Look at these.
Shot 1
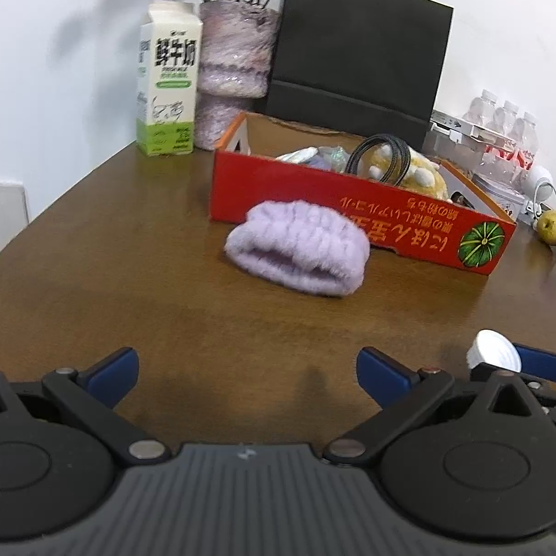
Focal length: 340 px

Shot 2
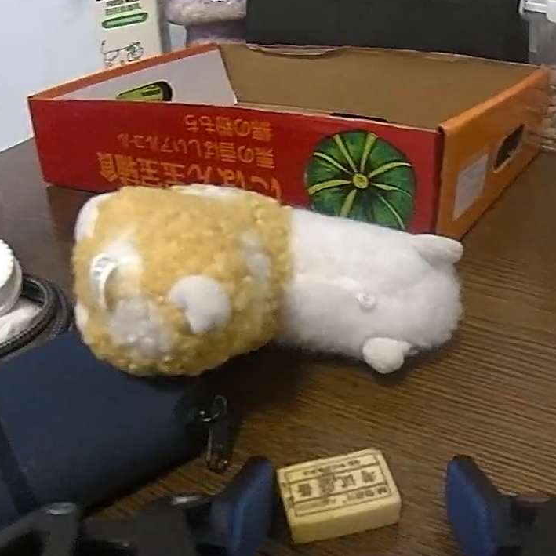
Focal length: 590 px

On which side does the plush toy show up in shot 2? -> left
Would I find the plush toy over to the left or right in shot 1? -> right
